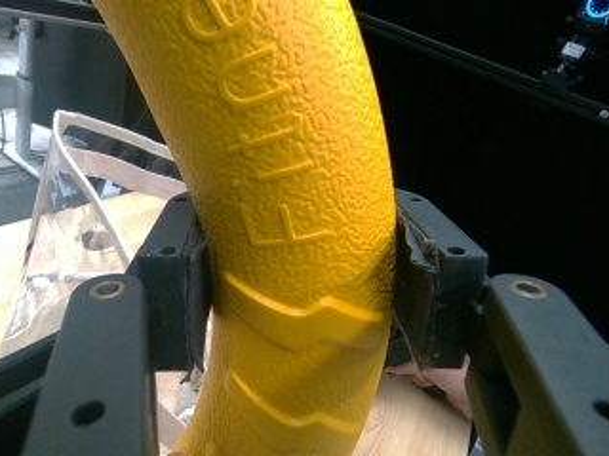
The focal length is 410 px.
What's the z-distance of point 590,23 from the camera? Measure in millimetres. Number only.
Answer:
1030
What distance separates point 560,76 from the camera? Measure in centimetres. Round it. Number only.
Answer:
108
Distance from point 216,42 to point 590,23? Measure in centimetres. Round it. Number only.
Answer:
126
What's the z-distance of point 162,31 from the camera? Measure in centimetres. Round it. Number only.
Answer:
7
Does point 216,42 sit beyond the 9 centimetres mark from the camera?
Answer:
no
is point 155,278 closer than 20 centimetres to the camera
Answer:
yes
